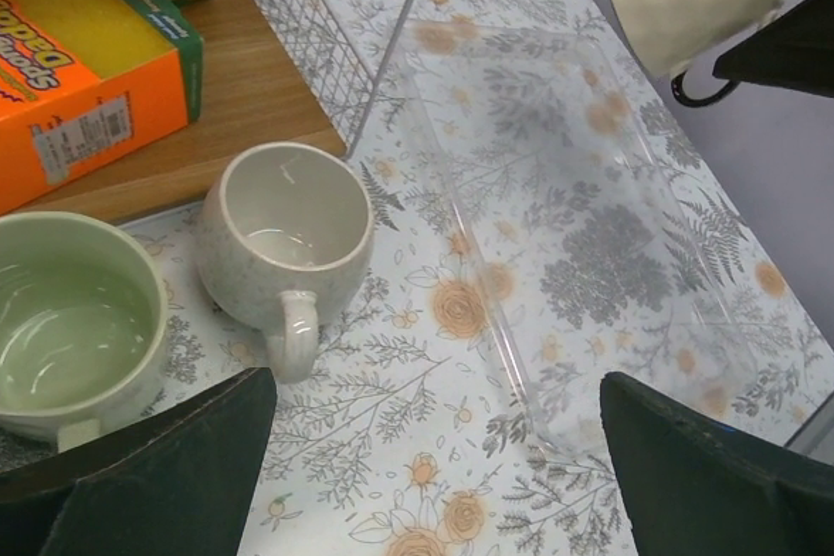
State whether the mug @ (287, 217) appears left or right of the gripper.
I'm going with left.
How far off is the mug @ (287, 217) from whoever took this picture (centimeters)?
Maybe 35.0 centimeters.
